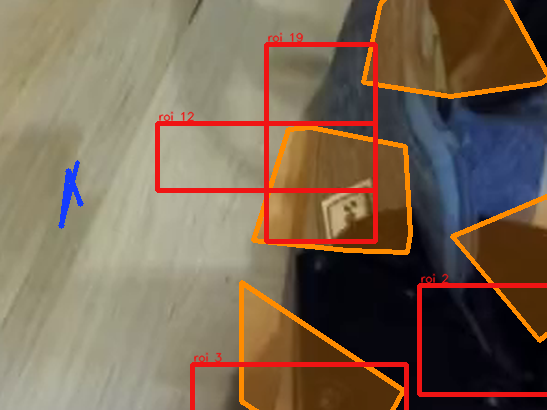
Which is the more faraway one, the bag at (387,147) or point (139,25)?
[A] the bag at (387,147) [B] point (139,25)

[B]

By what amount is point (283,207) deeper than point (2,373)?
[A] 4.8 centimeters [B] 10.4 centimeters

[A]

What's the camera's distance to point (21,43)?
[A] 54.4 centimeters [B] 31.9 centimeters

[B]

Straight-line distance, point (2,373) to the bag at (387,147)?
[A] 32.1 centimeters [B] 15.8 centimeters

[B]

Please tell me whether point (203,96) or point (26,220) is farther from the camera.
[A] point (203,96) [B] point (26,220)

[A]

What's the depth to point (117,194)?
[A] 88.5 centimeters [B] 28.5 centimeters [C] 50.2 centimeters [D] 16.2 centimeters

[B]

